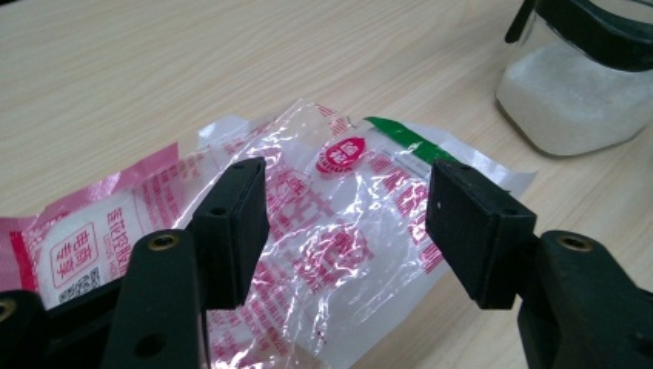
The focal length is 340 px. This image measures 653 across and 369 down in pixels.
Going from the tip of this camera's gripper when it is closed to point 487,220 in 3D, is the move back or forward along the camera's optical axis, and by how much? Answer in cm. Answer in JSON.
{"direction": "back", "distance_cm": 3.7}

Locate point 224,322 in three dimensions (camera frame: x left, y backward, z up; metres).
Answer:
(0.044, -0.142, -0.059)

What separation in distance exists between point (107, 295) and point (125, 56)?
294mm

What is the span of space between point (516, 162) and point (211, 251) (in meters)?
0.201

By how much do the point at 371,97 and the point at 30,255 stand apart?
0.226 metres

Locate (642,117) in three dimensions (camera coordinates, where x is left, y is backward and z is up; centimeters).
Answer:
(-17.7, -18.5, 3.8)

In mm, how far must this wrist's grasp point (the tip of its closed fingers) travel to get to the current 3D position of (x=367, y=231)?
46

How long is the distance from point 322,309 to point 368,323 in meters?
0.020

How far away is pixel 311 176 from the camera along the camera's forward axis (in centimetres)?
17.5

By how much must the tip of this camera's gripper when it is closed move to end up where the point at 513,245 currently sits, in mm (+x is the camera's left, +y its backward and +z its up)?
(-32, 38, -12)

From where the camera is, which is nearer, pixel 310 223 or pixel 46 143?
pixel 310 223

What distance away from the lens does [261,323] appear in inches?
5.56

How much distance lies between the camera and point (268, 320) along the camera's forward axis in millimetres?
142

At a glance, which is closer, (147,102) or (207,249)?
(207,249)

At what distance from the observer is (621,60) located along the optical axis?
0.149 meters

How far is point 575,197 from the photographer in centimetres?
19.4

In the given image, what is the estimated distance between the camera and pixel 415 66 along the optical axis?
0.885ft

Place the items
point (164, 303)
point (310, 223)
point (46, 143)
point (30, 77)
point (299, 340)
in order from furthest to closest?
point (30, 77)
point (46, 143)
point (310, 223)
point (299, 340)
point (164, 303)

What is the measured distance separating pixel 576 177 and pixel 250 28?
0.287 m

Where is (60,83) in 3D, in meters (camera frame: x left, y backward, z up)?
(0.219, -0.273, 0.083)

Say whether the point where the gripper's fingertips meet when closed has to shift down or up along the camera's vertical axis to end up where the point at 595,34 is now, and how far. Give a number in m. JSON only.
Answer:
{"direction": "up", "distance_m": 0.072}

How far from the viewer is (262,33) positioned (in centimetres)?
30.6

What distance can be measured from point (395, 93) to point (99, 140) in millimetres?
215

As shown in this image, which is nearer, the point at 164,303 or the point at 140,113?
the point at 164,303

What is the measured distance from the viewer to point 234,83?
0.867ft

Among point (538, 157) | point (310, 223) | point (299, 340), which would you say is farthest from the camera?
point (538, 157)

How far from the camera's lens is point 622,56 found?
0.148 metres
